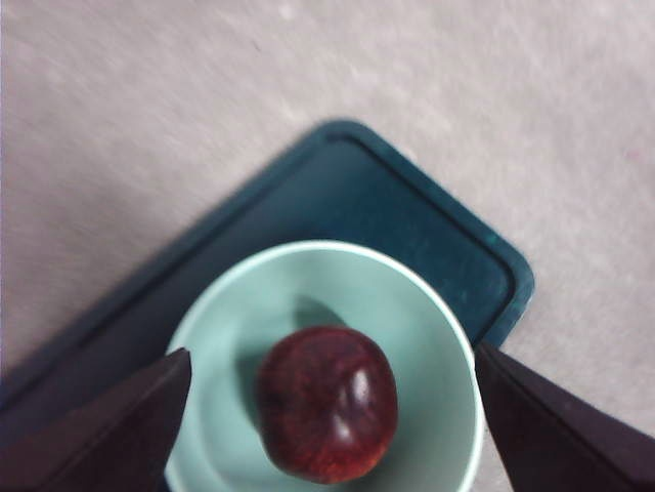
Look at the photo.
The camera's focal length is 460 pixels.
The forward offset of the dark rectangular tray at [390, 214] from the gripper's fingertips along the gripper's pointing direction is 16.1 cm.
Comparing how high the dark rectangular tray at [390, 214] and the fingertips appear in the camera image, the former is higher.
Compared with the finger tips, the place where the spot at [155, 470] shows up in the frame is lower.
